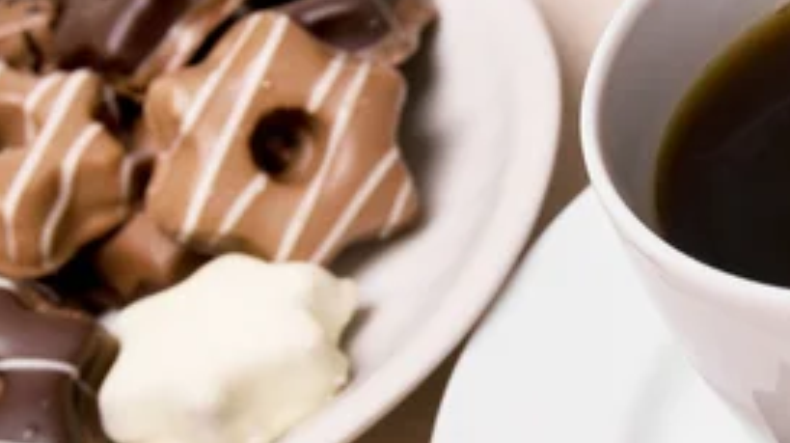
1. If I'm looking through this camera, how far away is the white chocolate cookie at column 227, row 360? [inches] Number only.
16.0
